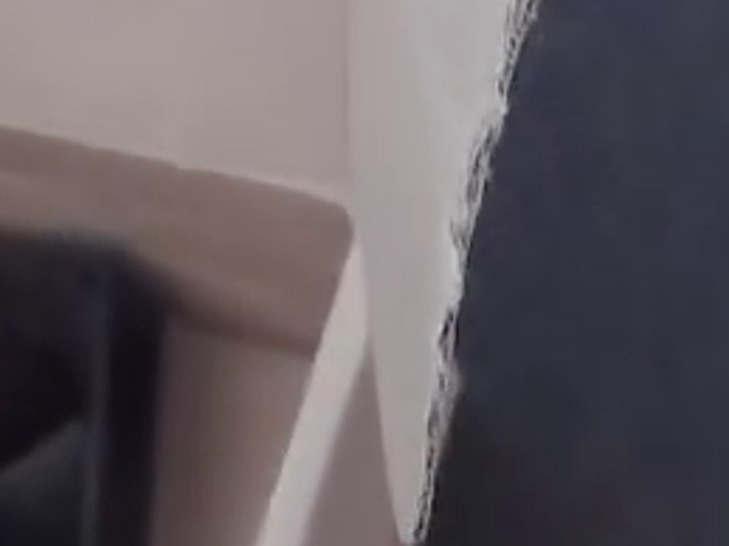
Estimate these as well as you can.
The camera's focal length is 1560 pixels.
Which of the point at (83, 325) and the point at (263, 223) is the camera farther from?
point at (83, 325)
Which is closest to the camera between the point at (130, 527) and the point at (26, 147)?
point at (26, 147)
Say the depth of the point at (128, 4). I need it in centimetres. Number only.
21.7
